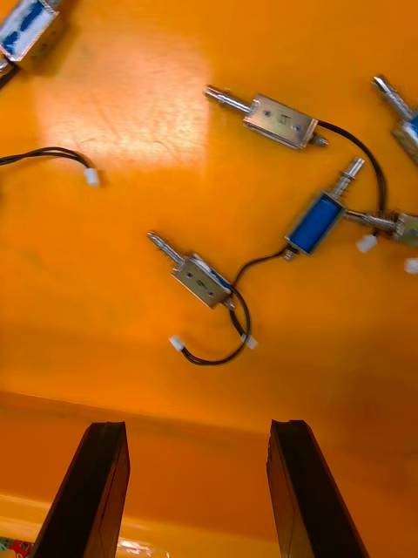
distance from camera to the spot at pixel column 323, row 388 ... 21 centimetres
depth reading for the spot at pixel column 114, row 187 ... 18 centimetres
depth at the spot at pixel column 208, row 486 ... 19 centimetres
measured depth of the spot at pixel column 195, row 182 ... 18 centimetres
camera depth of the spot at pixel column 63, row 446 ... 20 centimetres
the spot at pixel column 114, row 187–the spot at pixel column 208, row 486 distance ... 17 centimetres
